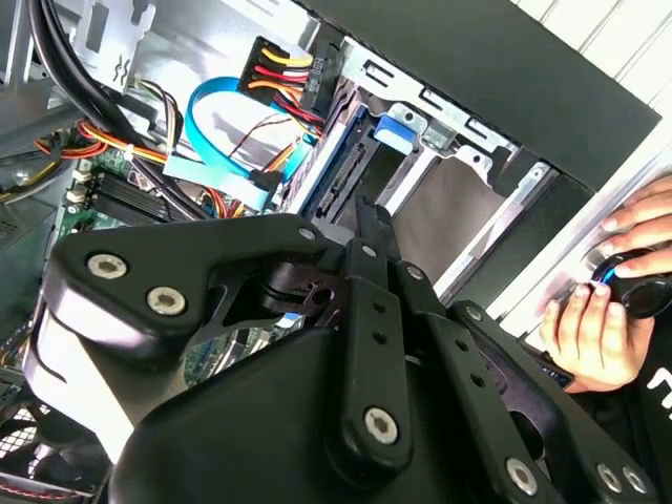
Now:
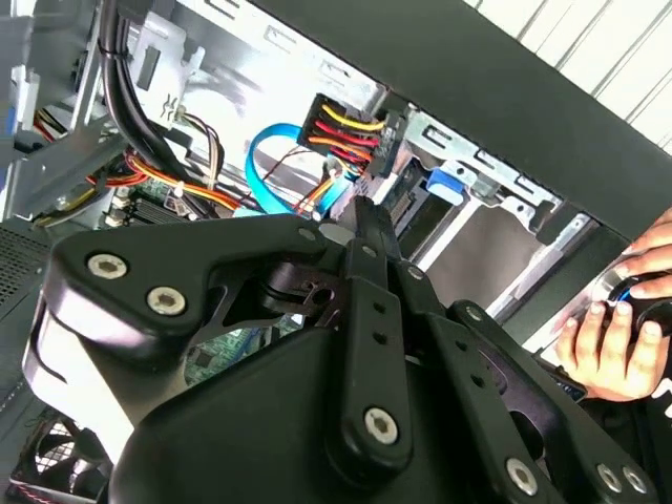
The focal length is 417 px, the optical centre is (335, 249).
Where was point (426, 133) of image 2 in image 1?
[366, 70]
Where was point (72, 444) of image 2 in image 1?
[35, 429]
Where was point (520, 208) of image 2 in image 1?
[476, 158]
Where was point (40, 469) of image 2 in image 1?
[1, 455]
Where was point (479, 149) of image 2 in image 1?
[424, 88]
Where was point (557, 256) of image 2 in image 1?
[517, 210]
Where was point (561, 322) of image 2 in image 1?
[543, 305]
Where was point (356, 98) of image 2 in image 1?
[289, 32]
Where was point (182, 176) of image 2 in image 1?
[133, 141]
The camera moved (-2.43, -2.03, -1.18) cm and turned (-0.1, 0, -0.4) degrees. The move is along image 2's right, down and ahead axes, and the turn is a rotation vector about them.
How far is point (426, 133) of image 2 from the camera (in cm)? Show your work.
In image 1: (366, 70)
Lens distortion: small
Corrected for the turn = (366, 70) rotated by (0.1, 0, 0.4) degrees = (367, 69)
Shift in y = 69 - 133 = -64 px
Pixels from centre = 69 - 249 = -180 px
Depth = (focal length · move down - pixels from centre · move ahead) / shift = (417 · (-2.03) - (-180) · (-1.18)) / (-64) = (-846.51 - 212.4) / (-64) = -1058.91 / (-64) = 16.5 cm
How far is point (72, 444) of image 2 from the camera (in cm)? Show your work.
In image 1: (35, 429)
Lens distortion: small
Corrected for the turn = (35, 429) rotated by (0.1, 0, 0.4) degrees = (34, 426)
Shift in x = 34 - 72 = -38 px
Pixels from centre = 34 - 335 = -301 px
Depth = (focal length · move right - pixels from centre · move ahead) / shift = (417 · (-2.43) - (-301) · (-1.18)) / (-38) = (-1013.31 - 355.18) / (-38) = -1368.49 / (-38) = 36.0 cm
